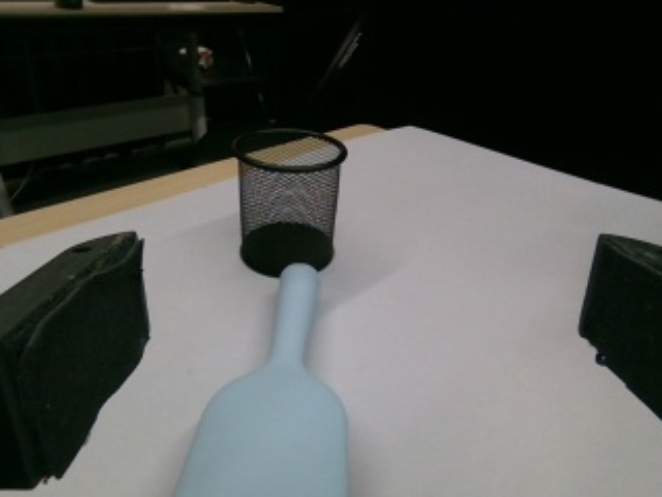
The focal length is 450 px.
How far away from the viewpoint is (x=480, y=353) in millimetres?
311

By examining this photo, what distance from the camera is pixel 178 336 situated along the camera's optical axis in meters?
0.309

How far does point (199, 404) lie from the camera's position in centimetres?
26.2

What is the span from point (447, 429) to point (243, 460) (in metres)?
0.122

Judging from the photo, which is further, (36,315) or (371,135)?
(371,135)

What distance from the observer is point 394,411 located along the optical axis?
0.266m

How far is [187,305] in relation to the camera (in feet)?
1.101

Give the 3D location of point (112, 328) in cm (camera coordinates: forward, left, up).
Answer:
(8.0, 3.9, -1.4)

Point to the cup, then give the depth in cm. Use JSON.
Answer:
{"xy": [292, 197], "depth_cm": 33.4}

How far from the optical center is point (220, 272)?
375mm

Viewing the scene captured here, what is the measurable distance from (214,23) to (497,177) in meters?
0.979

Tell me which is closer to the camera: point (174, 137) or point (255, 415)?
point (255, 415)

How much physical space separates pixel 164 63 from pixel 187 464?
1.969 meters

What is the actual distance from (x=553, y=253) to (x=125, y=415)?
38.5 centimetres

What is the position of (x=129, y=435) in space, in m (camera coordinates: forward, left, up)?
(0.243, 0.109, -0.101)

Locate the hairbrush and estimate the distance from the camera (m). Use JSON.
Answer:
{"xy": [274, 415], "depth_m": 0.216}

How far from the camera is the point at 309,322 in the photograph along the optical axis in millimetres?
293

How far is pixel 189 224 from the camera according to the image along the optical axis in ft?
1.438

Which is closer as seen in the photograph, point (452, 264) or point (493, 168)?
point (452, 264)
